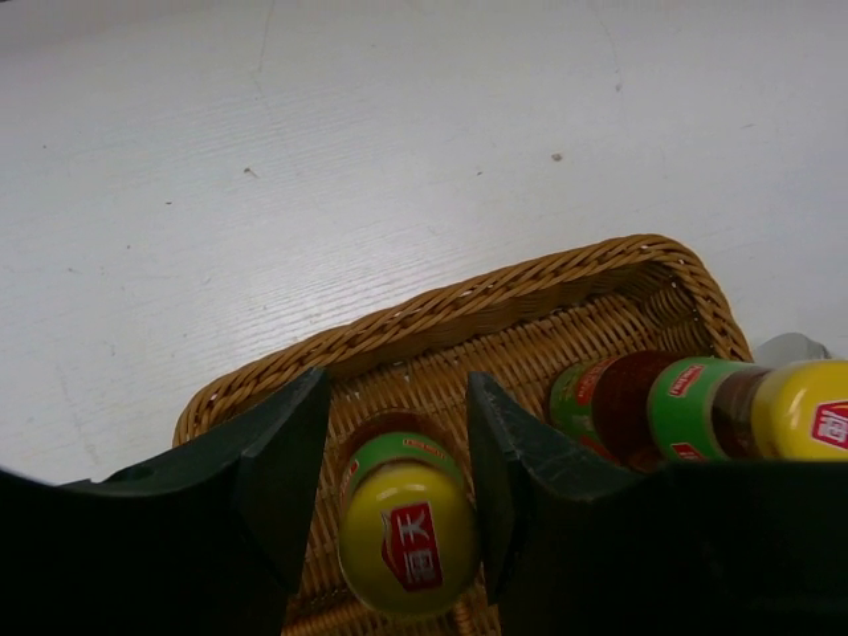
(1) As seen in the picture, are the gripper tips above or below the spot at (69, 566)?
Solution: above
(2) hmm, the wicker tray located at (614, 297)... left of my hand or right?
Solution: right
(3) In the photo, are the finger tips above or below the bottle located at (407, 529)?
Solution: above
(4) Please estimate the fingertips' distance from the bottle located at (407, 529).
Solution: 46 millimetres
